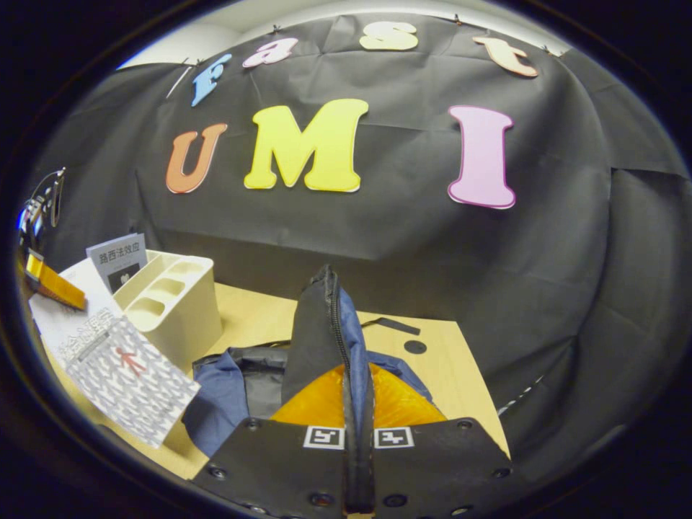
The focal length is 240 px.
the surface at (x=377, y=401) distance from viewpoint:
9.0 cm
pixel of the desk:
(x=452, y=367)
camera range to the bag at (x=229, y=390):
29.7 cm
